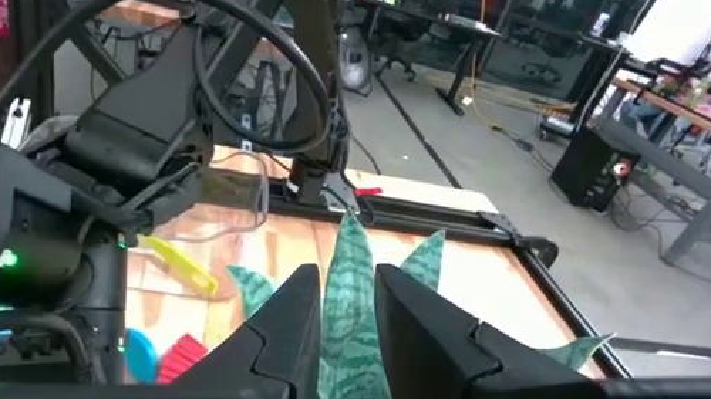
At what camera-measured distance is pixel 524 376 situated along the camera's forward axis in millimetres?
59

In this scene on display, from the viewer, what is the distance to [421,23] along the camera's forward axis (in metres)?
4.754

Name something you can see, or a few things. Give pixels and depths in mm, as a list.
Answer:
- plant (350,369): 266 mm

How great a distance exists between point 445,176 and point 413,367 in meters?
3.212

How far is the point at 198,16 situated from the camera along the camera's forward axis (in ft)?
0.957

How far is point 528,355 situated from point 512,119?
5.308 meters

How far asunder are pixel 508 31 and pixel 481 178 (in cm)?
240.5

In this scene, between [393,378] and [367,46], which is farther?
[367,46]

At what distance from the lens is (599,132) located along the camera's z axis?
3.527 meters

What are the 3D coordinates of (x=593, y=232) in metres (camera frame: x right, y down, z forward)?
(1.570, 0.219, 3.201)

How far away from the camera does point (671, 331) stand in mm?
2415

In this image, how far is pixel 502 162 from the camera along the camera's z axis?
3824mm

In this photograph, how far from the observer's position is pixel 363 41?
432.4 cm

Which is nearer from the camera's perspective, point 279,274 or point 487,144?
point 279,274

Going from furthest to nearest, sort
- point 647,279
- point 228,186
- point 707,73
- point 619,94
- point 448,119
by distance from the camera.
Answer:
point 448,119, point 619,94, point 707,73, point 647,279, point 228,186

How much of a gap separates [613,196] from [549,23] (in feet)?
7.797

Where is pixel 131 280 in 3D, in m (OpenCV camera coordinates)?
(-0.238, 0.086, 0.470)

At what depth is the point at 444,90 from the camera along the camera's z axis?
5155 millimetres
